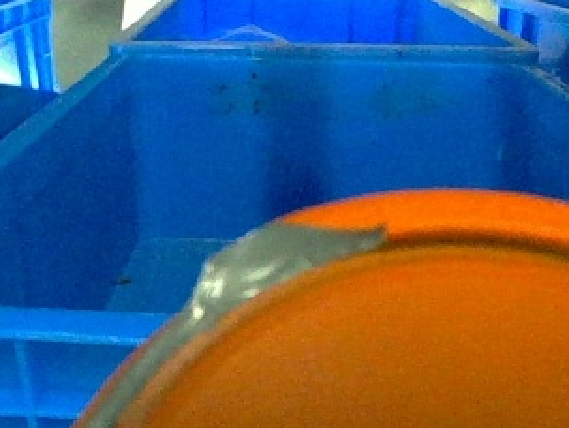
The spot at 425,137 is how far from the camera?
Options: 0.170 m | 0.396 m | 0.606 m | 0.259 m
0.606 m
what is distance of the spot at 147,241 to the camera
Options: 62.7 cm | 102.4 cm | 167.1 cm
62.7 cm
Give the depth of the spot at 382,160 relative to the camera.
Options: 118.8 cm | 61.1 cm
61.1 cm
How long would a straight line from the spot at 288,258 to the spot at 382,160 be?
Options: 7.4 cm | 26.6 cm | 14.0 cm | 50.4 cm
50.4 cm
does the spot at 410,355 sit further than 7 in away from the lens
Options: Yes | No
No
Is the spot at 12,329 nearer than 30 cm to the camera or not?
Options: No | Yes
Yes
